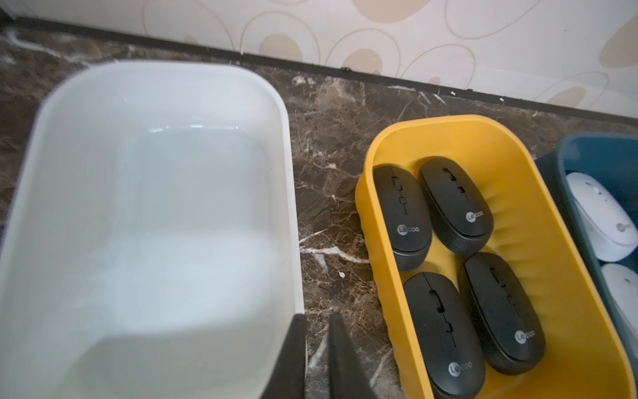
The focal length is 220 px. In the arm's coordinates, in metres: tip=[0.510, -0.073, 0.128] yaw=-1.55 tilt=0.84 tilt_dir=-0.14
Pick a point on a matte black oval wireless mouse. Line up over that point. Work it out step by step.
Matte black oval wireless mouse: pixel (404, 206)
Spot straight below the gripper: (295, 306)
Offset right in the picture ≈ 0.095 m
Offset up in the picture ≈ 0.078 m
Picture right, in the arm's axes = (cos(yaw), sin(yaw)) = (cos(-1.55), sin(-1.55)) = (0.021, -1.000)
Picture up, in the arm's axes = (-sin(yaw), cos(yaw)) = (1.000, 0.021)
Move = offset right · picture right + offset up · picture up = 0.095 · (0.021, -1.000) + 0.078 · (1.000, 0.021) = (0.080, -0.093) m
Target = tip + move = (0.510, -0.073) + (0.080, -0.093) = (0.590, -0.166) m
Distance to move = √(0.080² + (-0.093)²) = 0.123 m
Lined up before the move (within 0.02 m)? 0.123 ≥ 0.02, so no
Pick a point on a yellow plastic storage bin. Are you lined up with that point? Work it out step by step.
Yellow plastic storage bin: pixel (552, 261)
Spot straight below the gripper: (295, 306)
Offset right in the picture ≈ 0.217 m
Offset up in the picture ≈ 0.033 m
Picture right, in the arm's axes = (cos(yaw), sin(yaw)) = (cos(-1.55), sin(-1.55)) = (0.021, -1.000)
Picture up, in the arm's axes = (-sin(yaw), cos(yaw)) = (1.000, 0.021)
Move = offset right · picture right + offset up · picture up = 0.217 · (0.021, -1.000) + 0.033 · (1.000, 0.021) = (0.038, -0.216) m
Target = tip + move = (0.510, -0.073) + (0.038, -0.216) = (0.548, -0.289) m
Distance to move = √(0.038² + (-0.216)²) = 0.219 m
Lined up (within 0.02 m)? 0.219 ≥ 0.02, so no
